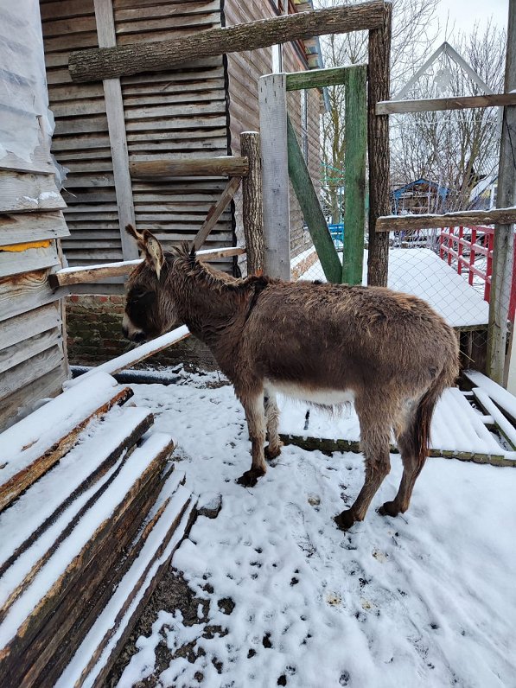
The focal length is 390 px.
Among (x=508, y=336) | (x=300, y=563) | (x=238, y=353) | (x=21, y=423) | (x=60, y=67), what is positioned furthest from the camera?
(x=60, y=67)

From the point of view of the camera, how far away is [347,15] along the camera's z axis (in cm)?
356

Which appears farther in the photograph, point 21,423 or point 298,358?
point 298,358

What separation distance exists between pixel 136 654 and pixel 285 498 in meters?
1.41

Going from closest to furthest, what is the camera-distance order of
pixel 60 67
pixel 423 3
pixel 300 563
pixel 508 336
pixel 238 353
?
pixel 300 563 → pixel 238 353 → pixel 508 336 → pixel 60 67 → pixel 423 3

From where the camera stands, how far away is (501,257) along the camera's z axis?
419 centimetres

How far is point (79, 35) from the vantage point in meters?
5.35

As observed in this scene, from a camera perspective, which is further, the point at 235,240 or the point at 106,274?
the point at 235,240

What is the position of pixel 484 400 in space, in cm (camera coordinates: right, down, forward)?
(241, 60, 414)

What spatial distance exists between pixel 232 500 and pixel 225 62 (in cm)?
520

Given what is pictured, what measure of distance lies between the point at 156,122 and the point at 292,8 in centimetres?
899

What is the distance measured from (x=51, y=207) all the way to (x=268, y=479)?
8.51 feet

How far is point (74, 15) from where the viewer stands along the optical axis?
5270 millimetres

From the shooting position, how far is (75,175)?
589 cm

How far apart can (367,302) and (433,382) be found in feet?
2.14

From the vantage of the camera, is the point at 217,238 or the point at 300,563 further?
the point at 217,238

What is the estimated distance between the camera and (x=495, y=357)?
176 inches

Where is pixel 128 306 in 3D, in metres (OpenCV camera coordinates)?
(-1.07, -0.31, 3.21)

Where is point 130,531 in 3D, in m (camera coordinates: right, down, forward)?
(-0.72, 1.07, 2.21)

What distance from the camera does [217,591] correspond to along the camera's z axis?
230 cm

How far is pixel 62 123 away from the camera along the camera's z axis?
18.6 feet

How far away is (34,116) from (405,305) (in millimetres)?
2588

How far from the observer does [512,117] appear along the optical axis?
12.8 ft
